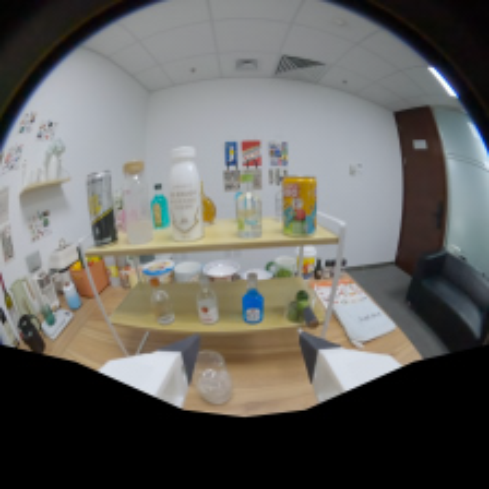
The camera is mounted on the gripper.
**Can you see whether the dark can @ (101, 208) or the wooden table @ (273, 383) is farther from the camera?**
Looks like the wooden table.

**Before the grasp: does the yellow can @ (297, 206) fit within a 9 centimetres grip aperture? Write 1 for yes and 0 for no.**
1

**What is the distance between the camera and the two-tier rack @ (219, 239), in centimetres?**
Depth: 30 centimetres.

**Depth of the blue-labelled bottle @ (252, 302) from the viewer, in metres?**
That's 0.33 metres.

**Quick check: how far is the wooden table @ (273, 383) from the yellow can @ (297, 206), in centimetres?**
Approximately 38 centimetres.

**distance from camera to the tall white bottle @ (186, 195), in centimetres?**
Maybe 27 centimetres.

